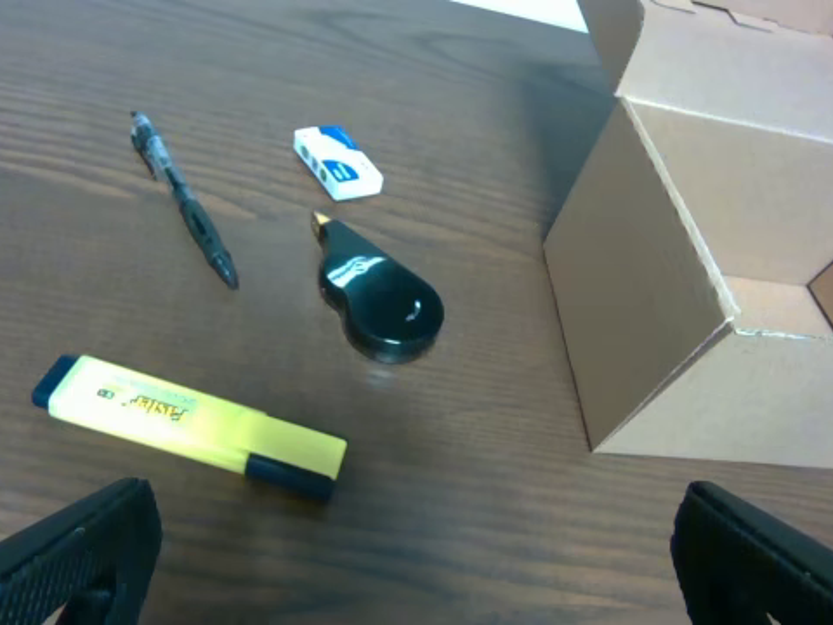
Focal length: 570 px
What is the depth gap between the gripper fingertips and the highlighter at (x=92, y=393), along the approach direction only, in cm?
Approx. 10.1 cm
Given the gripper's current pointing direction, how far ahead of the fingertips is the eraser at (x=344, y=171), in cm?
Approx. 24.7 cm
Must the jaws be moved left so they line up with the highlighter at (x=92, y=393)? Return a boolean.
True
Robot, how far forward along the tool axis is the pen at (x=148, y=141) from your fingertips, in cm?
Approx. 24.6 cm
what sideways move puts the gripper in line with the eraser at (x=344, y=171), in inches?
Left: 1.5 in
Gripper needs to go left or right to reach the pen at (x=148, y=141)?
Left
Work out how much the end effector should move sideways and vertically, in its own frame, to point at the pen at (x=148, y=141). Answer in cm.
Left: 14.5 cm; up: 2.2 cm
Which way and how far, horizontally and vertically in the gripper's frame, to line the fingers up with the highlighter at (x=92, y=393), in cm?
Left: 11.7 cm; down: 4.5 cm
